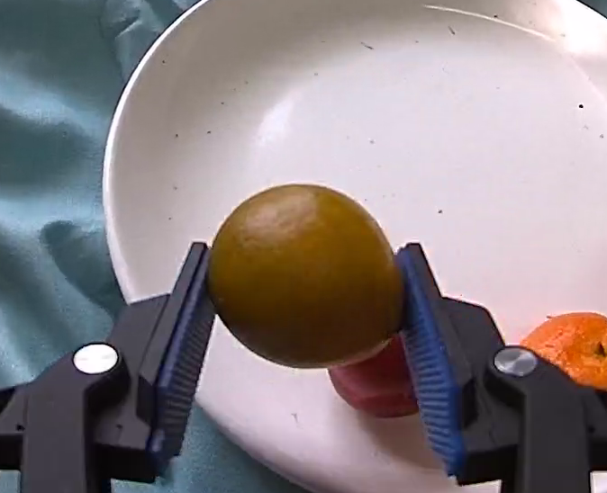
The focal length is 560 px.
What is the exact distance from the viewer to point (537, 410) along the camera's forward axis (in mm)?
72

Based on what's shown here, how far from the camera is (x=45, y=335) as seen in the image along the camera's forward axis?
0.165 metres

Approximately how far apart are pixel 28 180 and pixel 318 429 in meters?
0.139

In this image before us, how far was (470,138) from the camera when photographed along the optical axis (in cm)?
22.8

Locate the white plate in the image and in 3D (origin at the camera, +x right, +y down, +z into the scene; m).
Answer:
(394, 84), at (0.041, -0.072, 0.238)

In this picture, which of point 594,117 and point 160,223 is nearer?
point 160,223

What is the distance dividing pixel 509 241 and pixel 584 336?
6.3 cm

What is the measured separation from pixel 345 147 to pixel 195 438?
12.6 cm

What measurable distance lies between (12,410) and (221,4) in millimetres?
193

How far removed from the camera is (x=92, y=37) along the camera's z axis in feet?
0.710

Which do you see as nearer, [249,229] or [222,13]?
[249,229]

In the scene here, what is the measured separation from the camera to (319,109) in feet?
0.743

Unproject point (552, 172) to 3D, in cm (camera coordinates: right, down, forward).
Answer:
(10.8, -2.8, 22.2)

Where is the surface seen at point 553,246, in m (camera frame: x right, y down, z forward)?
(0.098, 0.004, 0.204)

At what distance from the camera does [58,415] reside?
0.070 meters

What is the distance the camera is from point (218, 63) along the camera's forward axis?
0.216 m

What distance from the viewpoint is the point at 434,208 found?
0.688 ft

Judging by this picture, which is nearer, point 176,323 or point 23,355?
point 176,323
